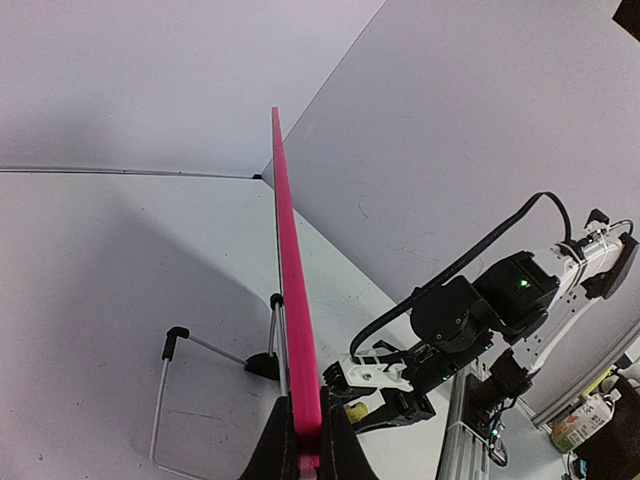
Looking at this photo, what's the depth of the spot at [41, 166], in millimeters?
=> It's about 424 millimeters away.
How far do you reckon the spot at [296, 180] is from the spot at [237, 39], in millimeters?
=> approx 457 millimeters
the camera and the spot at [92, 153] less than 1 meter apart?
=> yes
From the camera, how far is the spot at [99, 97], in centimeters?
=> That's 43.8 centimeters.
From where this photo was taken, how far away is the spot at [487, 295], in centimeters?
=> Close to 33.4 centimeters.
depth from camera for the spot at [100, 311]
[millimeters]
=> Roughly 312 millimeters.
